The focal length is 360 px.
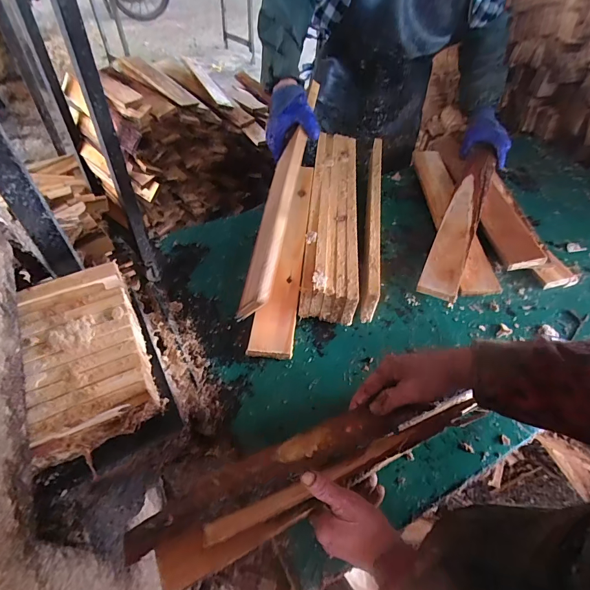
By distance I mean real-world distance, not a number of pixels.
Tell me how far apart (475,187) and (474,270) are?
9.71 inches

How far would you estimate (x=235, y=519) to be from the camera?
0.418m

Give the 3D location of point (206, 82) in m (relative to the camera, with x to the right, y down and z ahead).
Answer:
(-0.390, -0.938, 1.606)

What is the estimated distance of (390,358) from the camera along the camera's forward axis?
468 mm

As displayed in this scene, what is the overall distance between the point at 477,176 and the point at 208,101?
3.993 ft

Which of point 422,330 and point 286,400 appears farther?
point 422,330

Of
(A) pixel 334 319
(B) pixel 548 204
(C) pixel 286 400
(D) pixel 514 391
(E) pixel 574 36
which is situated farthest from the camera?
(E) pixel 574 36

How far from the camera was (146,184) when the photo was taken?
1377 millimetres

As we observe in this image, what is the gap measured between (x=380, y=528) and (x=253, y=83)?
2283mm

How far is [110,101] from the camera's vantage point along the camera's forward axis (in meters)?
1.323

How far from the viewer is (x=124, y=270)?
1.608 metres

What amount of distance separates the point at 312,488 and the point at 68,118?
5.868 ft

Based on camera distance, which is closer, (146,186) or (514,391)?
(514,391)

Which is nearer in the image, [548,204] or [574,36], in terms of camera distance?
[548,204]

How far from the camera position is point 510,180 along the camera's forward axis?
100.3 cm

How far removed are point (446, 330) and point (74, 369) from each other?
58.9cm

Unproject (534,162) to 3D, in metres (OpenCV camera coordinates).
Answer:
(0.717, -0.399, 1.091)

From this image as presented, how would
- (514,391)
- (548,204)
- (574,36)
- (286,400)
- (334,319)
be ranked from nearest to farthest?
(514,391)
(286,400)
(334,319)
(548,204)
(574,36)

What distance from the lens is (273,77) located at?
30.50 inches

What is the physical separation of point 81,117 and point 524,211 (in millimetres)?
1652

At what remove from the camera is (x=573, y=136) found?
3.805 feet

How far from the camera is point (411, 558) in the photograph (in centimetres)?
35.9

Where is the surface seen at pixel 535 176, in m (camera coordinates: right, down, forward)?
(0.681, -0.336, 1.028)
